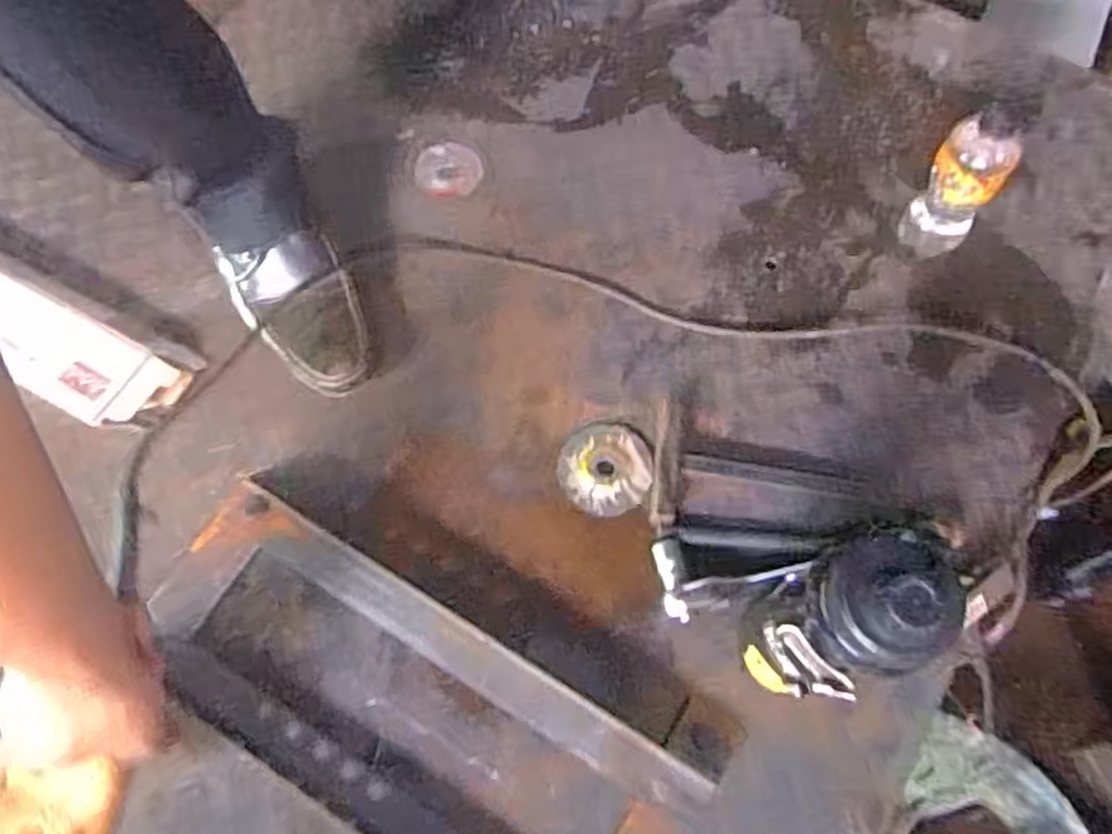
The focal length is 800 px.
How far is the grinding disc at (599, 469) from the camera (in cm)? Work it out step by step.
Edge pixels: (556, 469), (654, 469)
Real size ≈ 8.6 cm
Apparent size = 654 − 556 = 98 px
Distance from the camera = focal length × real size ÷ apparent size = 800 × 8.6 ÷ 98 = 70.2 cm
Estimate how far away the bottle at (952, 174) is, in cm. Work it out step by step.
Edge pixels: (1006, 114), (914, 253)
Real size ≈ 14.8 cm
Apparent size = √((1006 − 914)² + (253 − 114)²) = 167 px
Distance from the camera = focal length × real size ÷ apparent size = 800 × 14.8 ÷ 167 = 70.9 cm
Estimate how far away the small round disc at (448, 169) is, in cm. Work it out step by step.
Edge pixels: (412, 168), (485, 168)
Real size ≈ 7.4 cm
Apparent size = 485 − 412 = 73 px
Distance from the camera = focal length × real size ÷ apparent size = 800 × 7.4 ÷ 73 = 81.1 cm
